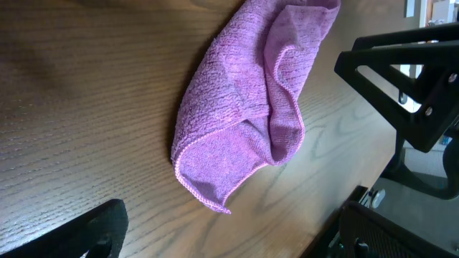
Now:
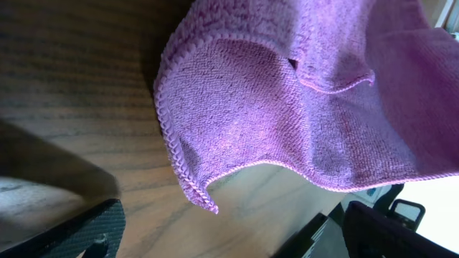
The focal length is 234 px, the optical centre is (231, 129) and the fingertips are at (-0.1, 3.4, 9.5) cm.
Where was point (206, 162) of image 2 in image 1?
[218, 186]
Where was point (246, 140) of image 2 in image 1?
[238, 163]
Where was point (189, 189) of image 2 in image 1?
[210, 207]
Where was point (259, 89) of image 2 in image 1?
[229, 135]
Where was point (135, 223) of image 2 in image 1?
[186, 235]
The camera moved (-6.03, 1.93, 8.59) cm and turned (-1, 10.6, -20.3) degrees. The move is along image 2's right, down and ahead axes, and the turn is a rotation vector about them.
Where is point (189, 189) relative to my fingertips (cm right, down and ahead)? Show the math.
Same point in image 1: (210, 207)
Lens distortion: small
Without the rotation = (210, 207) rotated by (1, -10.6, 20.3) degrees = (140, 186)
Disparity in x = 140 - 189 = -49 px
Pixels from centre = 140 - 231 = -91 px
Depth = (focal length * move right - pixels from centre * move ahead) / disparity = (234 * (-6.03) - (-91) * 8.59) / (-49) = (-1411.02 - (-781.69)) / (-49) = -629.33 / (-49) = 12.8 cm
Right of the camera = (x - centre x) * depth / focal length = (189 - 231) * 12.8 / 234 = -2.3 cm
Down from the camera = (y - centre y) * depth / focal length = (189 - 129) * 12.8 / 234 = 3.3 cm
From the fingertips = (right, down, depth) - fingertips = (-2.3, 3.3, 12.8) - (-0.1, 3.4, 9.5) = (-2.2, -0.1, 3.3) cm
Is that point where the fingertips would close? no
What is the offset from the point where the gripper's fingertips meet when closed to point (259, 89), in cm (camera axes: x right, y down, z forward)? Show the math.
Same point in image 1: (229, 135)
Lens distortion: small
Without the rotation = (229, 135) rotated by (1, -10.6, 20.3) degrees = (185, 122)
Disparity in x = 185 - 259 = -74 px
Pixels from centre = 185 - 231 = -46 px
Depth = (focal length * move right - pixels from centre * move ahead) / disparity = (234 * (-6.03) - (-46) * 8.59) / (-74) = (-1411.02 - (-395.14)) / (-74) = -1015.88 / (-74) = 13.7 cm
Right of the camera = (x - centre x) * depth / focal length = (259 - 231) * 13.7 / 234 = 1.6 cm
Down from the camera = (y - centre y) * depth / focal length = (89 - 129) * 13.7 / 234 = -2.3 cm
From the fingertips = (right, down, depth) - fingertips = (1.6, -2.3, 13.7) - (-0.1, 3.4, 9.5) = (1.7, -5.7, 4.2) cm
Is that point where the fingertips would close? no
